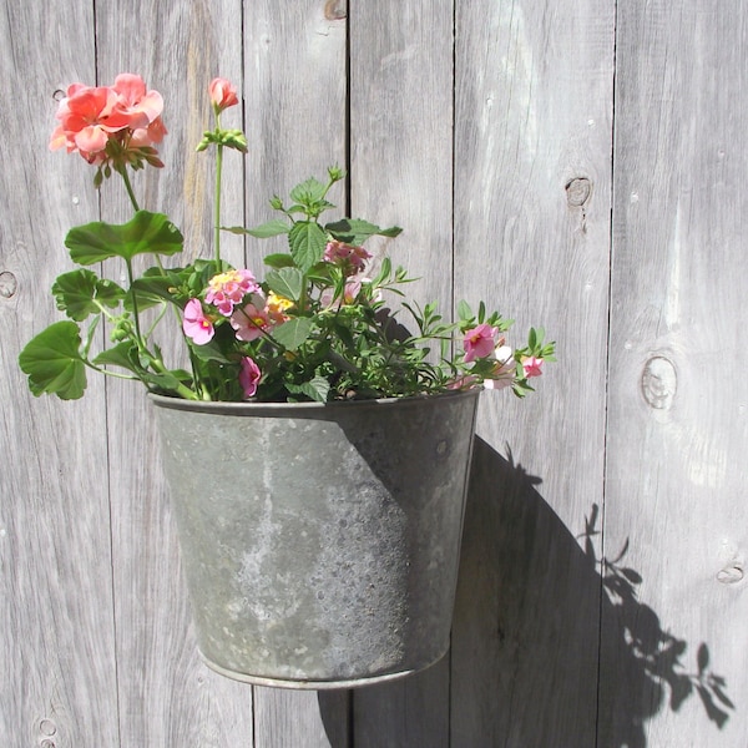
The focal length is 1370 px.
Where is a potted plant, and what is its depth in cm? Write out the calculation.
Location: (283, 413)
Opposite edges: (109, 89), (423, 667)
Apparent size = √((423 − 109)² + (667 − 89)²) = 658 px
Real size ≈ 56.4 cm
Depth = focal length × real size ÷ apparent size = 1370 × 56.4 ÷ 658 = 117.4 cm
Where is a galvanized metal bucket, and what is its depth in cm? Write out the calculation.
Location: (321, 532)
Opposite edges: (171, 490), (455, 572)
Apparent size = √((455 − 171)² + (572 − 490)²) = 296 px
Real size ≈ 25.3 cm
Depth = focal length × real size ÷ apparent size = 1370 × 25.3 ÷ 296 = 117.1 cm
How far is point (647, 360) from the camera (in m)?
1.37
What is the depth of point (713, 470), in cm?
136.3
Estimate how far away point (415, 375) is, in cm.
124.5
